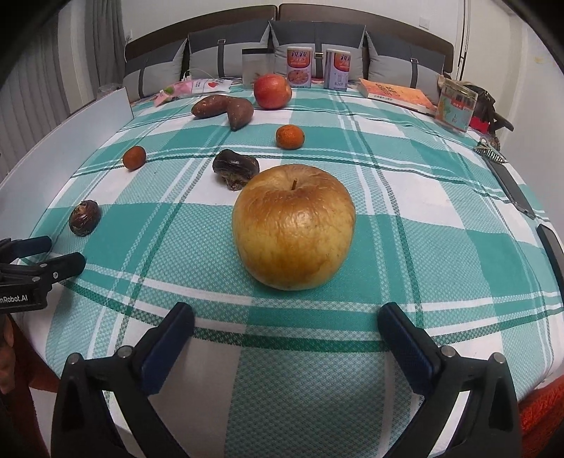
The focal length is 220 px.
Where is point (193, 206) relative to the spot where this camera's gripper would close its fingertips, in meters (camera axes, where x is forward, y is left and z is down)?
(0.033, 0.075, -0.066)

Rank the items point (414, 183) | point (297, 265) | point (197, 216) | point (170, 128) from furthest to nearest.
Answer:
point (170, 128), point (414, 183), point (197, 216), point (297, 265)

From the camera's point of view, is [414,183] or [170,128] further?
[170,128]

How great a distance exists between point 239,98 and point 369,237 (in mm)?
280

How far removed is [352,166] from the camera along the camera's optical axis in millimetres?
202

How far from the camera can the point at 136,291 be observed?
11.4 centimetres

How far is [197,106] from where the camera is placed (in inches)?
11.19

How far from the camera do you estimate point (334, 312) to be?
0.110 m

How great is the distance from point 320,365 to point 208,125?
335mm

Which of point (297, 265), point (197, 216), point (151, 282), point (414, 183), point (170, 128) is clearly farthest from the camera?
point (170, 128)

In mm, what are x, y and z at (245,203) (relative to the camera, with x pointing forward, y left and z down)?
(97, 18, -18)

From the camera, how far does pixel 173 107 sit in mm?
402

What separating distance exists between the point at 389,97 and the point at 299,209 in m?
0.527

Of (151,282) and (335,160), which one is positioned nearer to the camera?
(151,282)

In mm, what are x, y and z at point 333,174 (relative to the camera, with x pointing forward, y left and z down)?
(189, -44, -62)

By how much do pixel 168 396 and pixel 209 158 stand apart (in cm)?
21.7

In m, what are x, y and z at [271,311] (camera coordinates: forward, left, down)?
(0.111, 0.007, 0.037)

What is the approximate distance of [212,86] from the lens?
43.9cm

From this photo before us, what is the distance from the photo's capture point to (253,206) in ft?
0.307

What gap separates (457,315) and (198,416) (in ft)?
0.528

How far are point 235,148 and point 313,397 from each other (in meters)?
0.238

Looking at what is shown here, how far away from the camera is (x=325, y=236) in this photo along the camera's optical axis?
8.9 centimetres

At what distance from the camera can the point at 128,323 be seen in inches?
3.94

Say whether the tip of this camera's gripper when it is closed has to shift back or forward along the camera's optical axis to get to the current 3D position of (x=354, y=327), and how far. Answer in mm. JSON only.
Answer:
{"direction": "back", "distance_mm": 25}

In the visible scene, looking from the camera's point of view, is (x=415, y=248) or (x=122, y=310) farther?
(x=415, y=248)

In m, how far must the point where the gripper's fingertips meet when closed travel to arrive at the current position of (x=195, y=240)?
0.074

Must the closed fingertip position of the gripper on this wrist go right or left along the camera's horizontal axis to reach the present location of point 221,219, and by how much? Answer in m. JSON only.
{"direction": "left", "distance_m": 0.047}
